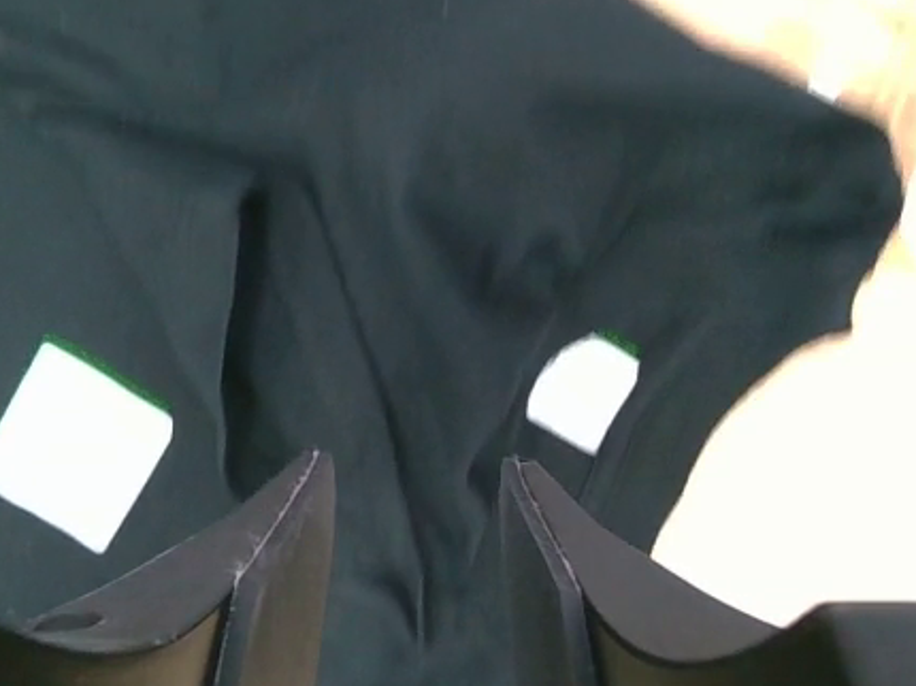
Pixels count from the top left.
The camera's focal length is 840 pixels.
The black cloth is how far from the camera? around 10 inches
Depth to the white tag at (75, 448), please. around 11 inches
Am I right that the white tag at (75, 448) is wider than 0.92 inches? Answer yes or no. yes
